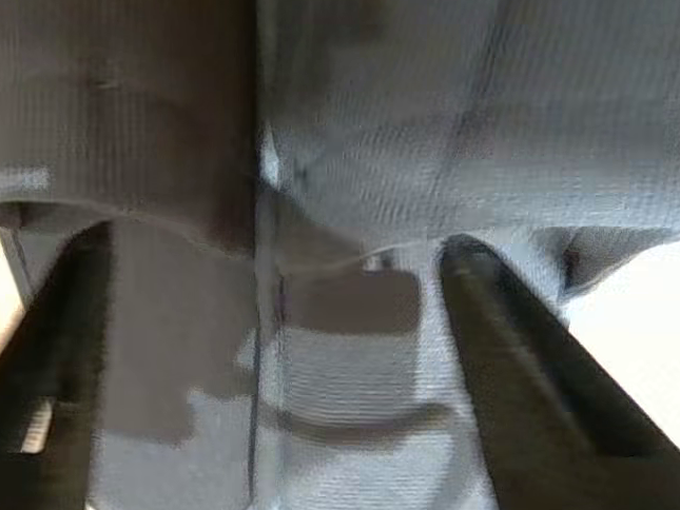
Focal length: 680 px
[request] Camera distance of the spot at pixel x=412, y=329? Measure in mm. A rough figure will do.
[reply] Along the camera's viewing axis, the spot at pixel x=412, y=329 is 156 millimeters out.
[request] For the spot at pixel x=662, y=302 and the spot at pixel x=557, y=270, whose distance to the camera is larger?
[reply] Of the spot at pixel x=662, y=302 and the spot at pixel x=557, y=270, the more distant from the viewpoint is the spot at pixel x=662, y=302.
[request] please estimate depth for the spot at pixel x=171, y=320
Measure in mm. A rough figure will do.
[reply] The camera is separated from the spot at pixel x=171, y=320 by 166 millimeters.
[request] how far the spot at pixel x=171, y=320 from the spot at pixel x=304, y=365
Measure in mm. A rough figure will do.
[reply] Going straight from the spot at pixel x=171, y=320 to the spot at pixel x=304, y=365 covers 35 millimeters.
